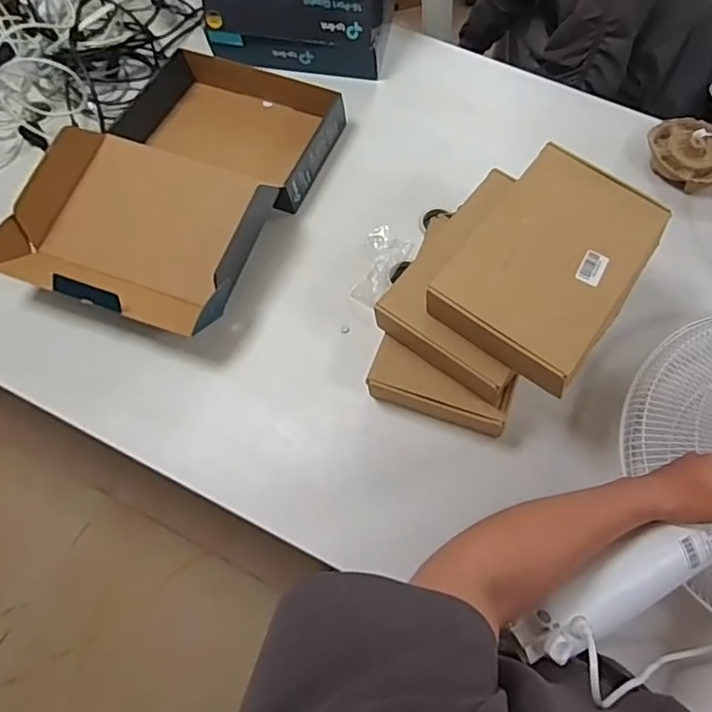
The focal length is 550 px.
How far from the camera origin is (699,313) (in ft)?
2.711

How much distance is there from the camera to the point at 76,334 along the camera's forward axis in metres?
0.941

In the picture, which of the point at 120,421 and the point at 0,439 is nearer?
the point at 120,421

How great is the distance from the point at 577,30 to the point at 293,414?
3.083ft

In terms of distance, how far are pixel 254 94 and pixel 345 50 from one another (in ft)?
0.697

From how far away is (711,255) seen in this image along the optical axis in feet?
2.803

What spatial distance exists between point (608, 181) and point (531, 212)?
0.116 meters

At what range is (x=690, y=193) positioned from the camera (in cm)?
88.5

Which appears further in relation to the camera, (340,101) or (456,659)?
(340,101)

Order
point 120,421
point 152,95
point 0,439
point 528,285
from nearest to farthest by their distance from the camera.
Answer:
point 528,285, point 120,421, point 152,95, point 0,439

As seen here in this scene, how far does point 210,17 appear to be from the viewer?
41.67 inches

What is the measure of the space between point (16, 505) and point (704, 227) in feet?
5.705

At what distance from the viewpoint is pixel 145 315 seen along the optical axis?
2.893ft

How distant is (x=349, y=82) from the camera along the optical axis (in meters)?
1.072

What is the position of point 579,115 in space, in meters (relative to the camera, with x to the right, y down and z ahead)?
(0.440, -0.472, 0.979)

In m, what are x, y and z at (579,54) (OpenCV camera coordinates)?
(0.471, -0.635, 1.040)

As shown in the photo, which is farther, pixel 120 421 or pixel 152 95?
pixel 152 95

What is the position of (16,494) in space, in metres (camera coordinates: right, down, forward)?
(-0.834, 0.339, 1.633)

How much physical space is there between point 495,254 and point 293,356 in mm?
367

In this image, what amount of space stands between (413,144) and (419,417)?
536 mm

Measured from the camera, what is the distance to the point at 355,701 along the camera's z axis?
0.269 metres

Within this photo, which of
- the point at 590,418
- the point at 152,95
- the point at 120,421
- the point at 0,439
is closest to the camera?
the point at 590,418

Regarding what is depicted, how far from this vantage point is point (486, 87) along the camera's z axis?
1049 millimetres
